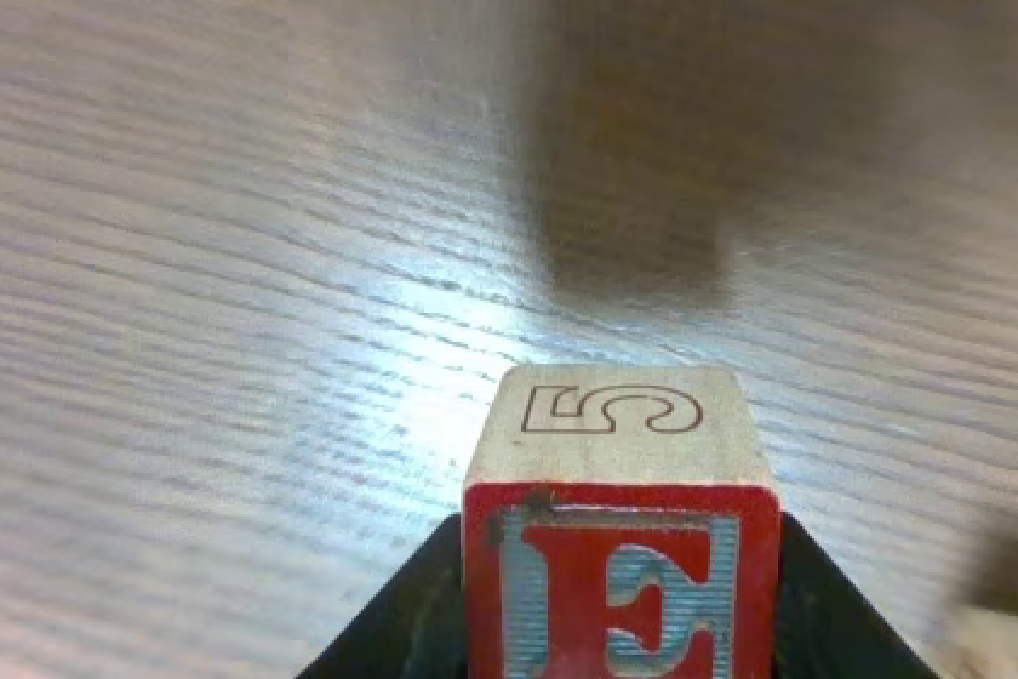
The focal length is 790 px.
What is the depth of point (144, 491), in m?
0.15
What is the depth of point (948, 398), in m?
0.14
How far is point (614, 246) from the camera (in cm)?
13.5
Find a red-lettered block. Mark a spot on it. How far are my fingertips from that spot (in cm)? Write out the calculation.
Where the fingertips would meet: pixel (596, 560), depth ≈ 9.5 cm
Red-lettered block: pixel (624, 515), depth ≈ 7.4 cm
Forward = object depth - fingertip depth = 7.4 - 9.5 = -2.1 cm
Right of the fingertips ≈ 0.3 cm
Down from the fingertips ≈ -1.2 cm
Distance = sqrt(forward^2 + right^2 + down^2) = sqrt((-2.1)^2 + 0.3^2 + (-1.2)^2) = 2.4 cm
